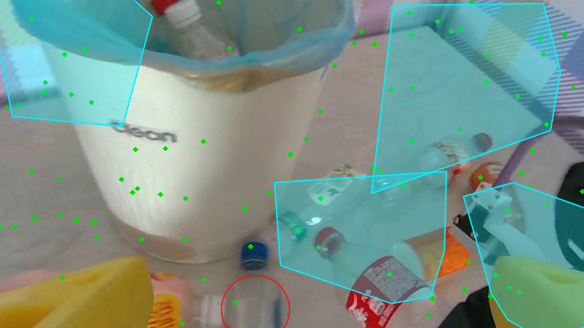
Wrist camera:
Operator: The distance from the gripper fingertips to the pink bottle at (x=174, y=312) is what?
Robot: 35.1cm.
